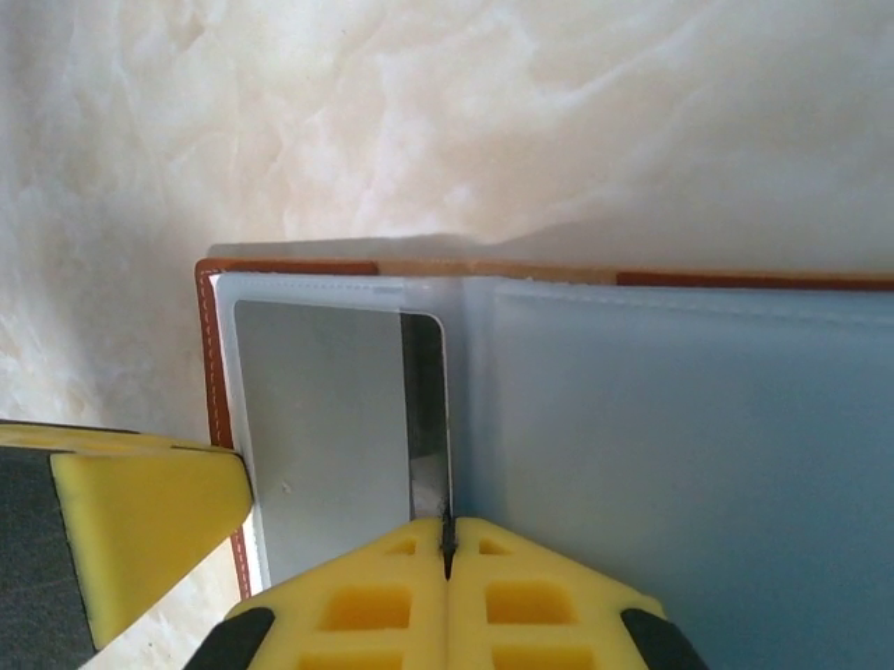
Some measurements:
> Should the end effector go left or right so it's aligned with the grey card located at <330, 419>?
Left.
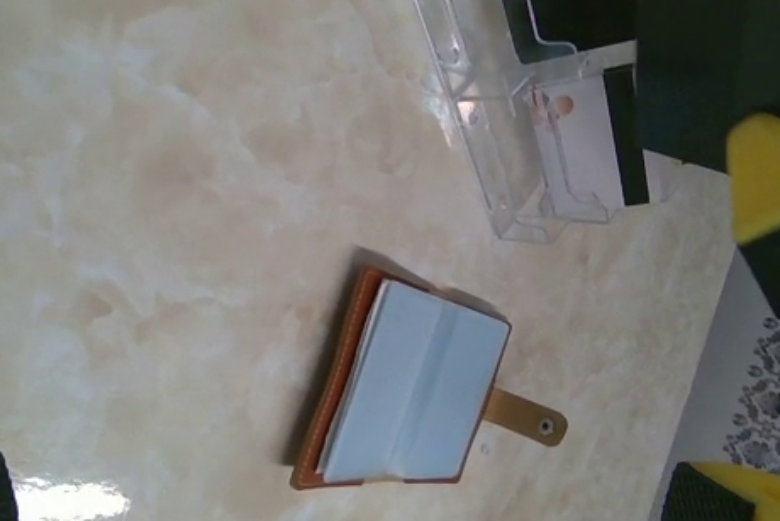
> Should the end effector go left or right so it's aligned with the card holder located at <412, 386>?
Right.
